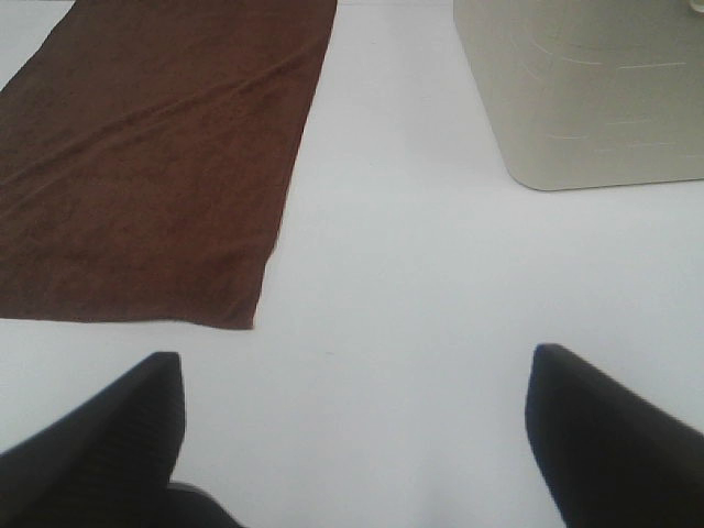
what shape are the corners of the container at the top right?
rounded
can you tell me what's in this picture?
a brown cloth lies on a white surface at the left, part of a beige container is at the top right, and two dark gripper fingers poke in from the bottom.
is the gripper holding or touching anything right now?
no, nothing
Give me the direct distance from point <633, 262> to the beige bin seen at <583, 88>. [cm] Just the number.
13.9
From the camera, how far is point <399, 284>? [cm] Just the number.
40.8
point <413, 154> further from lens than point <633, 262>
Yes
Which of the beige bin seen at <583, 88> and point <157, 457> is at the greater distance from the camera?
beige bin seen at <583, 88>
